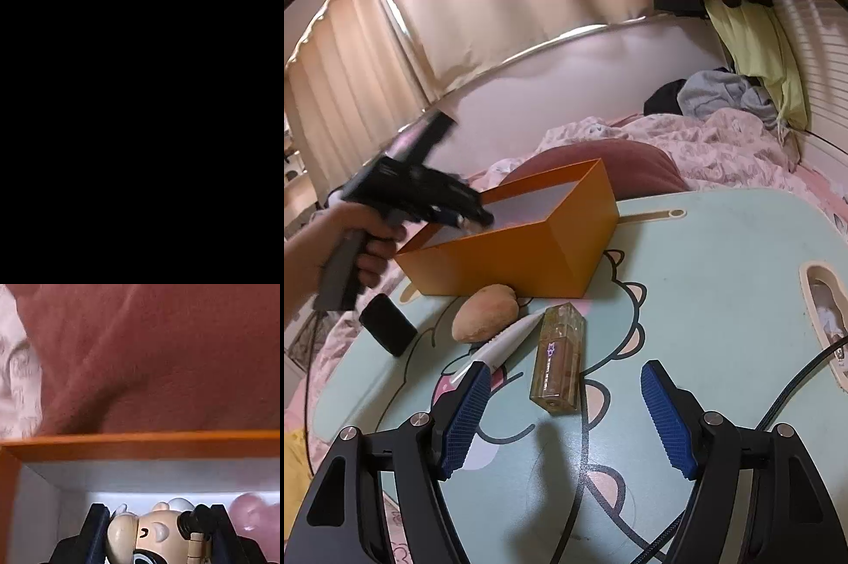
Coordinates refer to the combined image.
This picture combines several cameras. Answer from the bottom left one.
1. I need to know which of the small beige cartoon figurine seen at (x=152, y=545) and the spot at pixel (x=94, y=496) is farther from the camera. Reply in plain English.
The spot at pixel (x=94, y=496) is farther.
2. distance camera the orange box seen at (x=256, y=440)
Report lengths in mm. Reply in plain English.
The orange box seen at (x=256, y=440) sits about 96 millimetres away.
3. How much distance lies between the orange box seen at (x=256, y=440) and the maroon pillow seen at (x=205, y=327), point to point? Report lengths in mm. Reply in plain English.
The distance is about 69 millimetres.
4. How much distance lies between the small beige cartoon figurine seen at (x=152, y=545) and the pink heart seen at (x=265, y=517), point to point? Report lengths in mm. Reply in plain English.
Just about 71 millimetres.
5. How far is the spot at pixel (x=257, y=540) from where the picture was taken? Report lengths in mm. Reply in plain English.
130 millimetres from the camera.
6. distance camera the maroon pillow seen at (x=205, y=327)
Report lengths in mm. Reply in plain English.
Close to 141 millimetres.
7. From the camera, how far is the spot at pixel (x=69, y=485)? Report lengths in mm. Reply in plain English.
149 millimetres.
